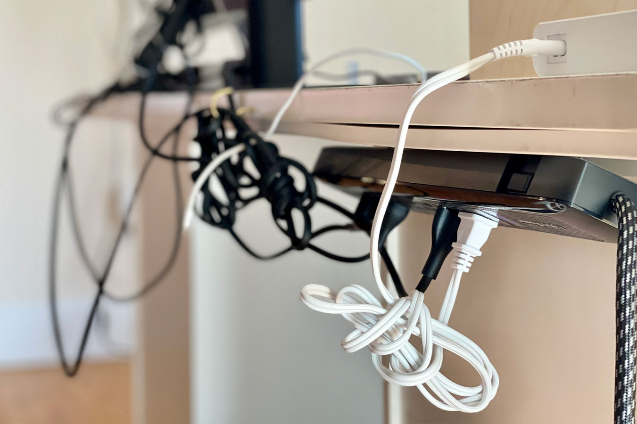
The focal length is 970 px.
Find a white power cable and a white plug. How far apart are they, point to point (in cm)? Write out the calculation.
White power cable: at (411, 310), depth ≈ 59.9 cm
White plug: at (470, 239), depth ≈ 62.5 cm
Offset across the image ≈ 5.7 cm
Depth offset = 62.5 − 59.9 = 2.6 cm
Total distance = √(offset across the image² + depth offset²) = √(5.7² + 2.6²) = 6.3 cm
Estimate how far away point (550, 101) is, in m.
0.503
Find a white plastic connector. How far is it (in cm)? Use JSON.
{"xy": [531, 48], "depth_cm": 56.2}
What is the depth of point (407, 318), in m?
0.605
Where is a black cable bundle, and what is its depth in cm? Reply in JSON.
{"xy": [267, 187], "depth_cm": 69.8}
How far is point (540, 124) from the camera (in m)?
0.508
